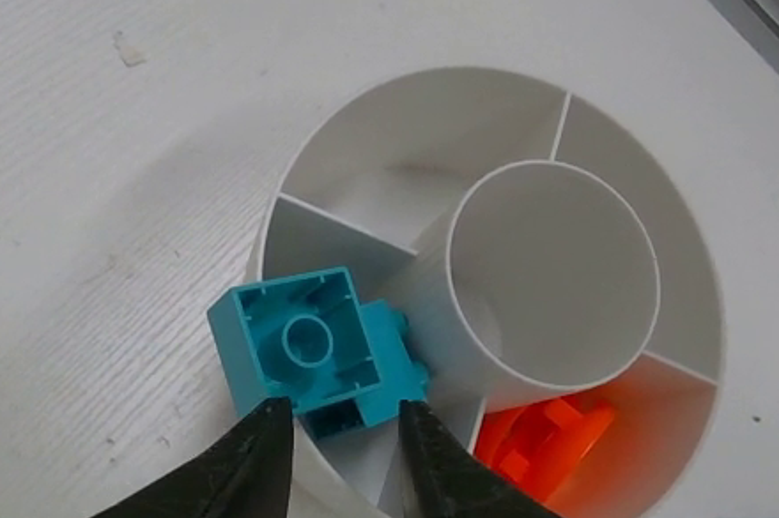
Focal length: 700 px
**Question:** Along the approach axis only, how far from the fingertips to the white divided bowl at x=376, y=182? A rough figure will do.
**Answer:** approximately 146 mm

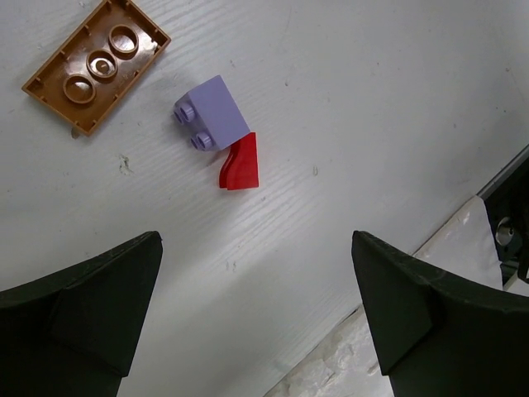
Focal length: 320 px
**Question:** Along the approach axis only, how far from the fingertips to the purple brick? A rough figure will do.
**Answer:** approximately 51 mm

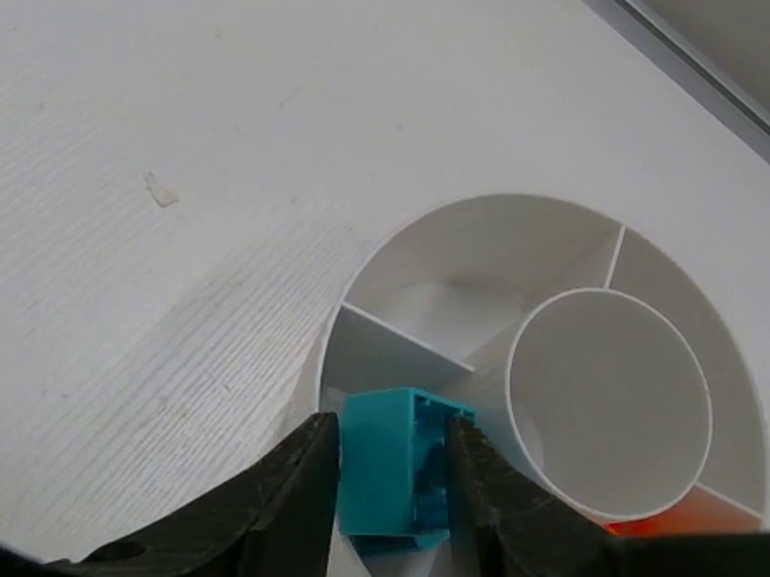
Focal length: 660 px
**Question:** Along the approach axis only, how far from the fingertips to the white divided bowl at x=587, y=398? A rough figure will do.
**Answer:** approximately 41 mm

